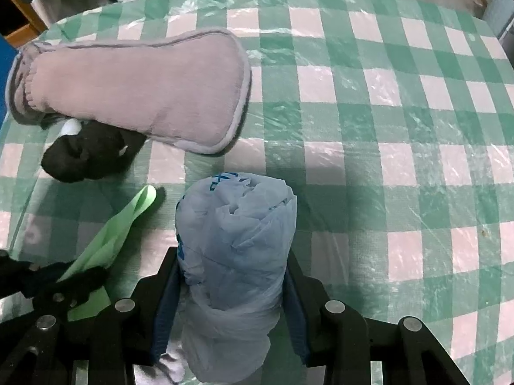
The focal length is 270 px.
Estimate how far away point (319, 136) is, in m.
0.191
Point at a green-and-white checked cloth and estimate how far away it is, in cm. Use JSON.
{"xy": [393, 124], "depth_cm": 18.3}
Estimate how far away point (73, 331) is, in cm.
6.5
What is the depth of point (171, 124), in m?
0.172
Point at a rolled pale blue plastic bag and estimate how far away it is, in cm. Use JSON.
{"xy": [236, 250], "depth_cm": 8.2}
